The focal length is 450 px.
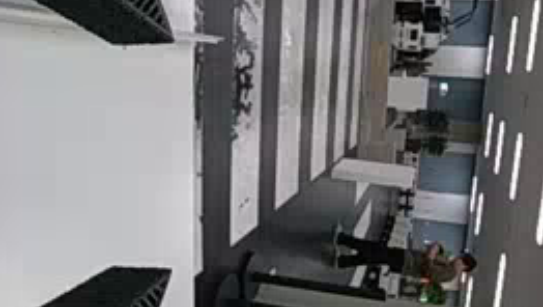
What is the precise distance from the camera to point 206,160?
2285 millimetres

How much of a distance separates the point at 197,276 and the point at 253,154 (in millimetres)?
857

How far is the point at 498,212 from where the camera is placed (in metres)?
9.173

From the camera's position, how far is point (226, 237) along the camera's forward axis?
259.1 centimetres

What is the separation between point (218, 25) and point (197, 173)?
0.731 meters

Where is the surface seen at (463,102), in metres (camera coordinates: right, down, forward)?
(5.662, -1.505, 12.690)

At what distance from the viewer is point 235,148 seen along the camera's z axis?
2.594 m

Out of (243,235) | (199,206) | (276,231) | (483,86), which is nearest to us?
(199,206)

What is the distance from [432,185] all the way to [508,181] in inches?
200.61

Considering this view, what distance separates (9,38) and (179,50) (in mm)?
240

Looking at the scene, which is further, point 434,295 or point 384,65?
point 434,295

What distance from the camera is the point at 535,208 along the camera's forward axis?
20.483 feet

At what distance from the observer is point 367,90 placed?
22.308ft

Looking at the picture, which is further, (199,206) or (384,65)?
(384,65)

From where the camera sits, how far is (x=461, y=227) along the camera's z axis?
42.988 ft

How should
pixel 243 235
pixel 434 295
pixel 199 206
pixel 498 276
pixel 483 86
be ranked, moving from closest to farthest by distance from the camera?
pixel 199 206 → pixel 243 235 → pixel 498 276 → pixel 434 295 → pixel 483 86

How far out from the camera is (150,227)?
574 millimetres

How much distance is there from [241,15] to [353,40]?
3.222 metres

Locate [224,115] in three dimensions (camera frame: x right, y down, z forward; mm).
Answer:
(-237, -202, 2425)

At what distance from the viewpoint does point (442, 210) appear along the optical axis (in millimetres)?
13360

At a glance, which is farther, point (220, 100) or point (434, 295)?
point (434, 295)

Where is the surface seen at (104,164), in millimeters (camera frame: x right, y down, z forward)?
(-170, 12, 491)

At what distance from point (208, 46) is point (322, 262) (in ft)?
11.303
